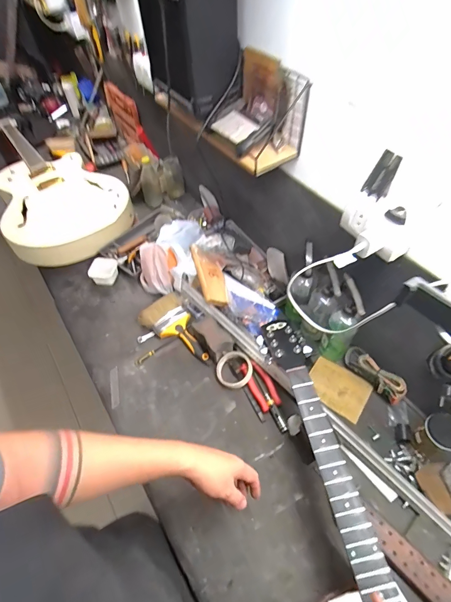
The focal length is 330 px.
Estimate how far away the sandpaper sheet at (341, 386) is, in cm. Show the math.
Opposite edges: (309, 371), (365, 405)
Physical span ~ 15.7 cm
Apparent span = sqrt((365 - 309)**2 + (405 - 371)**2) = 66 px
Depth = focal length * physical span / apparent span = 330 * 15.7 / 66 = 78.5 cm
